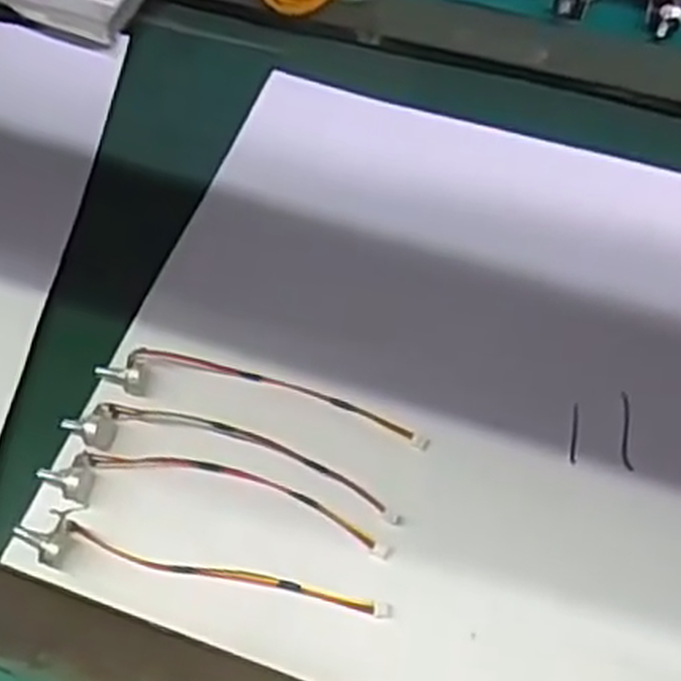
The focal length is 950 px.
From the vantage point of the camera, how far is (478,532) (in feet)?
1.47

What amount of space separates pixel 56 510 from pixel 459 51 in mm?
392

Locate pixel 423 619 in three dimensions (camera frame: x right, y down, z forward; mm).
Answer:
(37, 125, 423)

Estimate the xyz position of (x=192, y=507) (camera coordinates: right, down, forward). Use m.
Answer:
(-0.071, 0.080, 0.451)

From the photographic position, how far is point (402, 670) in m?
0.41

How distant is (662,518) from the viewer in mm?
459

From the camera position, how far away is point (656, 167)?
59.0 cm

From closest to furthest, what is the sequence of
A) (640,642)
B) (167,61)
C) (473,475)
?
1. (640,642)
2. (473,475)
3. (167,61)

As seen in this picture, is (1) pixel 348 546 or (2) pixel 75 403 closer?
(1) pixel 348 546

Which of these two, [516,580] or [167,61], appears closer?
[516,580]

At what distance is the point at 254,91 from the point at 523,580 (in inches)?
13.66

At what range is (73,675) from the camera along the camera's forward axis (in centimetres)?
40.0

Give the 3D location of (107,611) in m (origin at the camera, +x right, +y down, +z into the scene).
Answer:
(-0.106, 0.123, 0.421)

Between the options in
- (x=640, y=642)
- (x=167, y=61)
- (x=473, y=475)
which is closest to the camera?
(x=640, y=642)

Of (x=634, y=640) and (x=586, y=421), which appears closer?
(x=634, y=640)

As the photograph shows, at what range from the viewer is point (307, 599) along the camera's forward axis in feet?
1.38

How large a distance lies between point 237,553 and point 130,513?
5.7 cm

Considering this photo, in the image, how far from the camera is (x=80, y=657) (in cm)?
40.5

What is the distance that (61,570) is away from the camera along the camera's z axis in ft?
1.42

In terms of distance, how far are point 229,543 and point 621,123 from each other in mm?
362

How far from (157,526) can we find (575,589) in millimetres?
196

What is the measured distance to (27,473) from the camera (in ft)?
1.52

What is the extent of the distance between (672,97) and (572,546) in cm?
31.2
